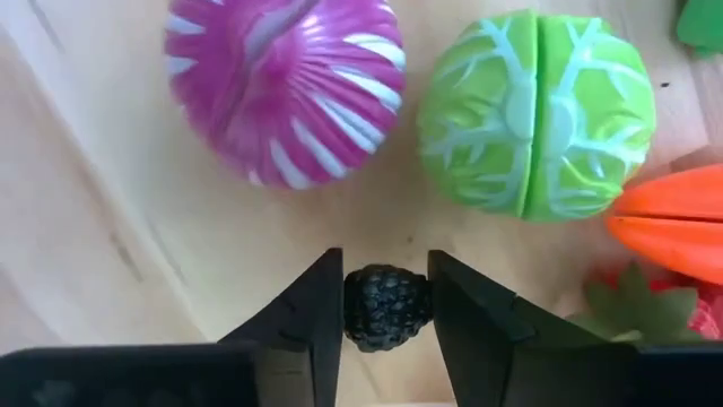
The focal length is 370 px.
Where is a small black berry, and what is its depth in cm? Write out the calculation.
Pixel: (385, 308)
Edge pixels: (388, 265), (388, 349)
Size in pixels = 349 − 265 = 84 px
Real size ≈ 2.3 cm
Distance from the camera = focal length × real size ÷ size in pixels = 370 × 2.3 ÷ 84 = 10.1 cm
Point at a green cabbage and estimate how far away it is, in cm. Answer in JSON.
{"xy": [537, 113], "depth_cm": 7.3}
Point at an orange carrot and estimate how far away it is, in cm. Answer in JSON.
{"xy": [678, 225], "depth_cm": 9.3}
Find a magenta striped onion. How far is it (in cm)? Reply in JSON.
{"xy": [282, 92], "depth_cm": 6.8}
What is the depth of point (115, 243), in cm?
11.4
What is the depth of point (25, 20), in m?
0.100
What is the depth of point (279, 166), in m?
0.077
